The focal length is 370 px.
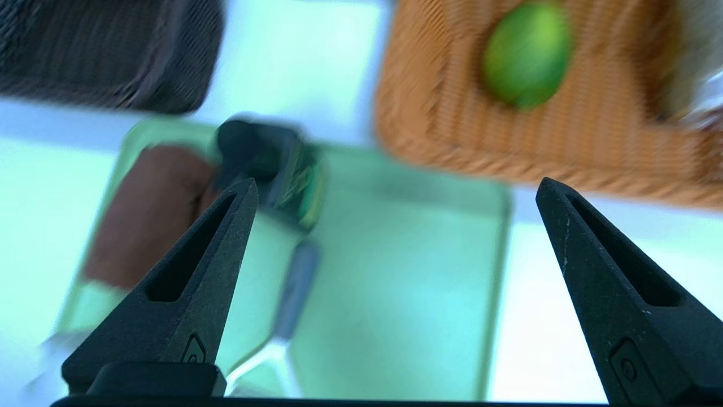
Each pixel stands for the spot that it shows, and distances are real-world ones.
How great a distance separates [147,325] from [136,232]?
25.5cm

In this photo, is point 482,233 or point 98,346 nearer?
point 98,346

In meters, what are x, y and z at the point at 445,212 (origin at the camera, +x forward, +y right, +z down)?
(0.325, 0.072, 0.004)

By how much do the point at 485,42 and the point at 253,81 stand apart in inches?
9.37

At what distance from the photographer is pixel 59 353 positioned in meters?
0.333

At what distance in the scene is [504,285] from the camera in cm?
30.6

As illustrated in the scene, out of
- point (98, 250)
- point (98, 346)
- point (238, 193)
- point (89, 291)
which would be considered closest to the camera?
point (98, 346)

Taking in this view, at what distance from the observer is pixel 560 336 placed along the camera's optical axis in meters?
0.291

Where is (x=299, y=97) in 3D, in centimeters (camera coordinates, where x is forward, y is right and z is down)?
(37.9, -6.6, -11.5)

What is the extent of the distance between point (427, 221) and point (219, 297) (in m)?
0.249

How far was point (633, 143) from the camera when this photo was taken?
0.305 metres

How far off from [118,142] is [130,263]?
0.175m

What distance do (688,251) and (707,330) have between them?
0.299 meters

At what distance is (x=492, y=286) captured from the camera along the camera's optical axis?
1.001 ft

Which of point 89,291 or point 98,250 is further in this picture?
point 89,291

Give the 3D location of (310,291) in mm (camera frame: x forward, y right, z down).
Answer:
(323, -47, 73)

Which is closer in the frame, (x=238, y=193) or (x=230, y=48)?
(x=238, y=193)

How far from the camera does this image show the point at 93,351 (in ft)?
0.214

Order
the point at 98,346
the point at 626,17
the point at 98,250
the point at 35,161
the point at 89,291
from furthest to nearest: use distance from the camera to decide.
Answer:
the point at 35,161, the point at 89,291, the point at 626,17, the point at 98,250, the point at 98,346

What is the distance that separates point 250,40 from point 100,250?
0.263 meters

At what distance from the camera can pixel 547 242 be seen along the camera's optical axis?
311 mm

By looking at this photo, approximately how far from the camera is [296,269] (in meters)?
0.310

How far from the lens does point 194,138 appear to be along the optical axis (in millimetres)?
376
